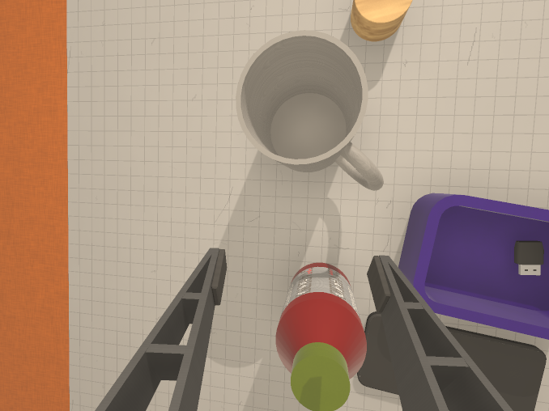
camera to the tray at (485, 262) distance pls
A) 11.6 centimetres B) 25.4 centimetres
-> B
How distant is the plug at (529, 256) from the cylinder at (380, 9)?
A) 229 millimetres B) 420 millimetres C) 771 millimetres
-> A
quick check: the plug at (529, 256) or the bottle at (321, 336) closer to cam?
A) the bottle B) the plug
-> A
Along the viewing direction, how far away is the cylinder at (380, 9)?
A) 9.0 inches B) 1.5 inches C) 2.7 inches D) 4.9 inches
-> A
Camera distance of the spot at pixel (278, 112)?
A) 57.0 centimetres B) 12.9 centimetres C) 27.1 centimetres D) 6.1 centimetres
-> C
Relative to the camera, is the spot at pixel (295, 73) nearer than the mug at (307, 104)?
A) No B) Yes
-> B
